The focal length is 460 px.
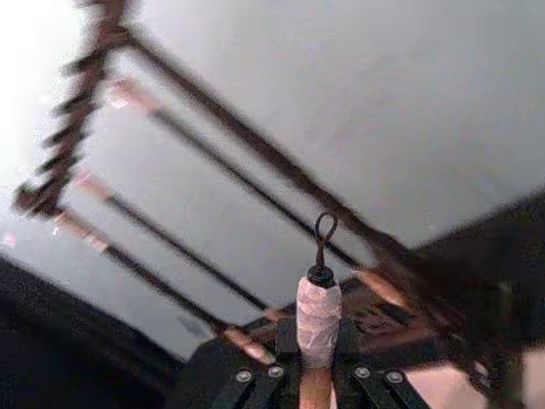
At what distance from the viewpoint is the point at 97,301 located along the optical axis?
3.513 feet

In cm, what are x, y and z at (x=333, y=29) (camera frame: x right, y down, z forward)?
(5.0, -14.3, 36.9)

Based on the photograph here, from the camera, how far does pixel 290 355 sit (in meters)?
0.147

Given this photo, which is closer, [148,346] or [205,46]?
[205,46]

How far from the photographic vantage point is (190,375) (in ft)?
3.094

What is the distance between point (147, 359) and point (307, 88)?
888 mm

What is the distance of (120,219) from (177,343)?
0.451 m

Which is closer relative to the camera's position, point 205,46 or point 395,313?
point 395,313

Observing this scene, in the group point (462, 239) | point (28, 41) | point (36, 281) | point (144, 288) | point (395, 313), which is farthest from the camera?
point (36, 281)

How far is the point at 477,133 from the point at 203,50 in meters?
0.261

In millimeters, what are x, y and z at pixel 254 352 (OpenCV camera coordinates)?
(-16, 143, 453)

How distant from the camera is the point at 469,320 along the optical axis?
0.297m

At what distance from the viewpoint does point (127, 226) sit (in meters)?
0.754

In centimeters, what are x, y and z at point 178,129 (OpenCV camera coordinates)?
(-5.3, -4.3, 26.5)

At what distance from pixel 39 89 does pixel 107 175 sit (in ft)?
0.470

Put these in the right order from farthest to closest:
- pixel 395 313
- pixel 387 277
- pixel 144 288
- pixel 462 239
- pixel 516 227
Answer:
pixel 144 288 > pixel 462 239 > pixel 516 227 > pixel 395 313 > pixel 387 277

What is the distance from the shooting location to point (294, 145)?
48.2 centimetres

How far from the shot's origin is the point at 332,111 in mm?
431

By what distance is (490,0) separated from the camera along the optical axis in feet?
1.008

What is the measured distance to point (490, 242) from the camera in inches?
16.47

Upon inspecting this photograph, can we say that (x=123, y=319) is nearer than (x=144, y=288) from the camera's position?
No

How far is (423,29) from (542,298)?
0.218m
